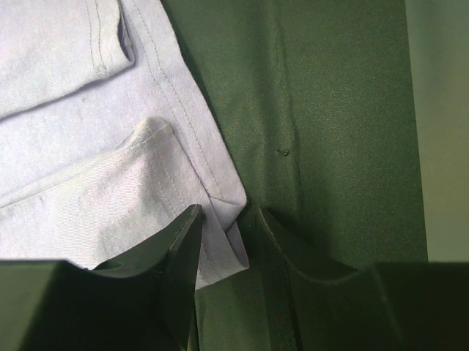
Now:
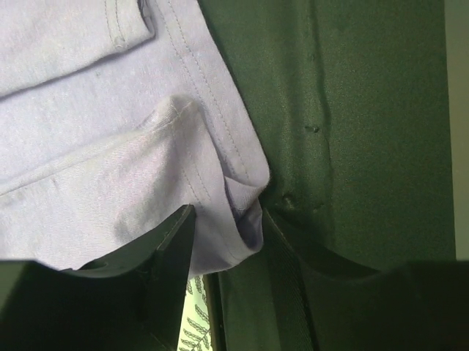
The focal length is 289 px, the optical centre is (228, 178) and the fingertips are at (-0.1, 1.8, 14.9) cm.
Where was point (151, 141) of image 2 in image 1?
[125, 159]
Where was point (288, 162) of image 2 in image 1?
[261, 185]
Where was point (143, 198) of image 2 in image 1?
[121, 214]
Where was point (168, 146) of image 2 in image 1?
[142, 165]
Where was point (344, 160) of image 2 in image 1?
[314, 183]
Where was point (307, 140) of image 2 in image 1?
[278, 163]
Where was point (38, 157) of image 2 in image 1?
[28, 176]
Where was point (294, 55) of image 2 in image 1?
[266, 81]
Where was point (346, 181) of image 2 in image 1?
[317, 204]
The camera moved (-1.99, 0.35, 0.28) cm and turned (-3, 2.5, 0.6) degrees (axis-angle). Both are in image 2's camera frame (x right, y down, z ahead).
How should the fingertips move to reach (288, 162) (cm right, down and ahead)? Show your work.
Same point in image 1: (261, 185)
Lens distortion: small
Without the rotation = (261, 185) rotated by (3, -2.5, -0.6) degrees = (248, 170)
Disparity in x = 248 - 288 = -40 px
Pixels from centre = 248 - 228 = 20 px
Depth = (focal length × move right - pixels from centre × move ahead) / disparity = (289 × (-1.99) - 20 × 0.28) / (-40) = (-575.11 - 5.6) / (-40) = -580.71 / (-40) = 14.5 cm
Right of the camera = (x - centre x) × depth / focal length = (288 - 228) × 14.5 / 289 = 3.0 cm
Down from the camera = (y - centre y) × depth / focal length = (162 - 178) × 14.5 / 289 = -0.8 cm
Offset = (right, down, depth) - fingertips = (3.0, -0.8, 14.5) - (-0.1, 1.8, 14.9) = (3.1, -2.6, -0.4) cm
Between the fingers? no
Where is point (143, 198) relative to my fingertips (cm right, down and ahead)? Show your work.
Same point in image 1: (121, 214)
Lens distortion: small
Without the rotation = (121, 214) rotated by (3, -2.5, -0.6) degrees = (107, 200)
Disparity in x = 107 - 143 = -36 px
Pixels from centre = 107 - 228 = -121 px
Depth = (focal length × move right - pixels from centre × move ahead) / disparity = (289 × (-1.99) - (-121) × 0.28) / (-36) = (-575.11 - (-33.88)) / (-36) = -541.23 / (-36) = 15.0 cm
Right of the camera = (x - centre x) × depth / focal length = (143 - 228) × 15.0 / 289 = -4.4 cm
Down from the camera = (y - centre y) × depth / focal length = (198 - 178) × 15.0 / 289 = 1.0 cm
Offset = (right, down, depth) - fingertips = (-4.4, 1.0, 15.0) - (-0.1, 1.8, 14.9) = (-4.3, -0.8, 0.1) cm
Between the fingers? maybe
